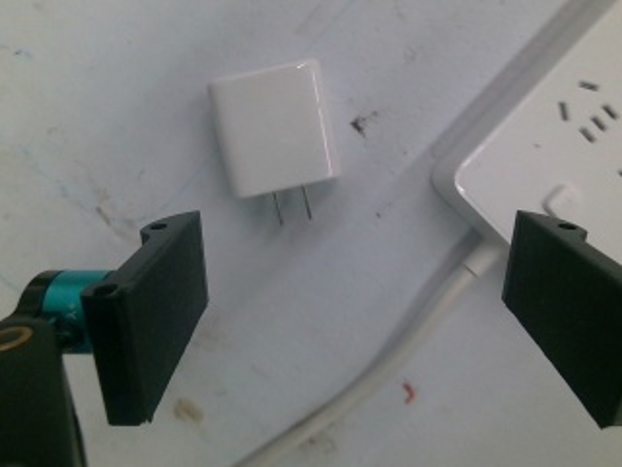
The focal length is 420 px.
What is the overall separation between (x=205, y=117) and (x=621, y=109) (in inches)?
6.96

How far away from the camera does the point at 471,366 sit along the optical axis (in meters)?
0.212

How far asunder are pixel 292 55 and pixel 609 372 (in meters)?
0.170

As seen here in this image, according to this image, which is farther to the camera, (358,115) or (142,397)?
(358,115)

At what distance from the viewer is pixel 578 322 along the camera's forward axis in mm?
83

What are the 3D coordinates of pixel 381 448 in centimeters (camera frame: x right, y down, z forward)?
(3.7, 11.2, 21.7)

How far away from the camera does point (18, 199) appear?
7.73 inches

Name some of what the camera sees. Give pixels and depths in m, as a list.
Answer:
- small white plug adapter (273, 125): 0.165 m

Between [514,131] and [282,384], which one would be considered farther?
[282,384]

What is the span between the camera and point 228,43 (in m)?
0.190

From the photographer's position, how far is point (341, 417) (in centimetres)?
21.3

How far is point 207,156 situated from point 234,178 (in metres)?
0.035

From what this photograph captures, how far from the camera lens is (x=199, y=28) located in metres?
0.189

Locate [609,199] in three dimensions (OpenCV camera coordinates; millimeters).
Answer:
(125, -14, 173)

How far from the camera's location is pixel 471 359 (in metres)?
0.212

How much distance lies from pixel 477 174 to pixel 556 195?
0.113 ft

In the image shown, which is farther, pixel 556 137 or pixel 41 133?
pixel 41 133

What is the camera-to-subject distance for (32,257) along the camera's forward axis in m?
0.200
